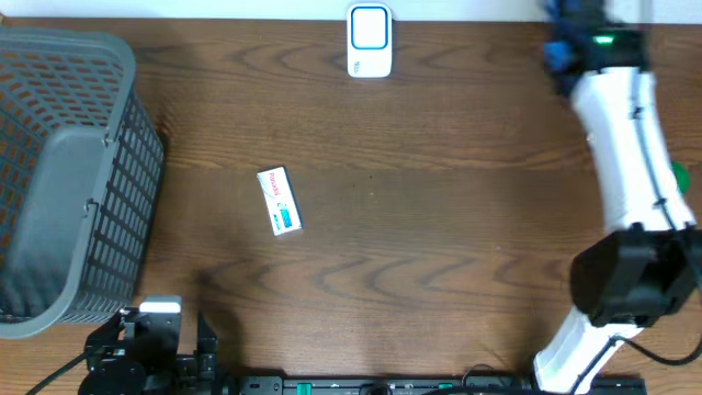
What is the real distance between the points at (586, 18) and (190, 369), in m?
0.603
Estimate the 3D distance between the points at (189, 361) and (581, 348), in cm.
44.4
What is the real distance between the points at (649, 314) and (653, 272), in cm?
4.2
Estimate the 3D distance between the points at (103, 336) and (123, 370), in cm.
12.0
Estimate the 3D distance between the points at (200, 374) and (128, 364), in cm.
16.0
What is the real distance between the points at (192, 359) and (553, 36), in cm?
56.6
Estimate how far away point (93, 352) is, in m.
0.558
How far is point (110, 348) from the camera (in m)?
0.547
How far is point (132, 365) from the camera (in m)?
0.463
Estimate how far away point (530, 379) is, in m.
0.709
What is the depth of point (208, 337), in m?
0.590
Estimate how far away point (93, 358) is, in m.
0.563
